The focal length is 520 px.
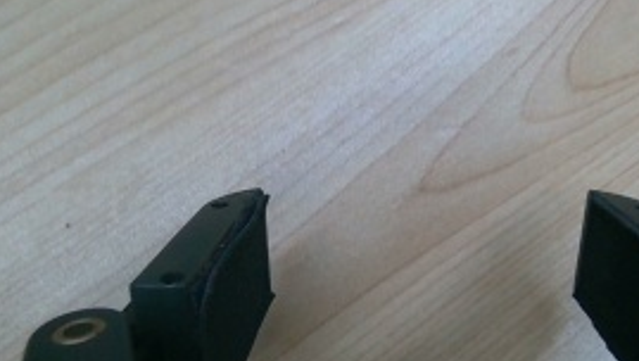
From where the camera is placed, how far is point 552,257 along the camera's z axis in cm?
10.9

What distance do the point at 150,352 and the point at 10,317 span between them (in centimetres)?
6.5

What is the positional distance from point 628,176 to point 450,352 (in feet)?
0.193

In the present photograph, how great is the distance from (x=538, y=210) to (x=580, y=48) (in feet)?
0.146

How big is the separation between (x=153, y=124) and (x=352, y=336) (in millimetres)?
68

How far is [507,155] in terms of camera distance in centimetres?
11.7

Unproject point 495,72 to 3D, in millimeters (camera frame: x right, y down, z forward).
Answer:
(43, -27, 124)

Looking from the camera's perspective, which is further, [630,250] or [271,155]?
[271,155]

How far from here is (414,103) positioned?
0.405 ft

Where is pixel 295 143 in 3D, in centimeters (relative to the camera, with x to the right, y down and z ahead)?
(-0.5, -0.9, 12.3)

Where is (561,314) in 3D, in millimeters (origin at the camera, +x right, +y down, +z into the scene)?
(52, 29, 105)

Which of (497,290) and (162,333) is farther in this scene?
(497,290)

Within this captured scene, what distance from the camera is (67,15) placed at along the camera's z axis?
5.45 inches

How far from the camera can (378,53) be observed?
12.8 centimetres

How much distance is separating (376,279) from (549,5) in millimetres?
83

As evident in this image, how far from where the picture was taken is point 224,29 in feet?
0.439

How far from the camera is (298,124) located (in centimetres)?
12.4

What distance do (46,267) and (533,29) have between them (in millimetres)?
128

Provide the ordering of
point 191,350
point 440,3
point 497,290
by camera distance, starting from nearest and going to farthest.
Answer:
point 191,350 < point 497,290 < point 440,3

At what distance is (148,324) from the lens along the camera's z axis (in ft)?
0.223

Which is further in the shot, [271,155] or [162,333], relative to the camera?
[271,155]

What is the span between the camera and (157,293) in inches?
2.64

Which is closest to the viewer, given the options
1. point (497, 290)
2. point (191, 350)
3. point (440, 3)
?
point (191, 350)
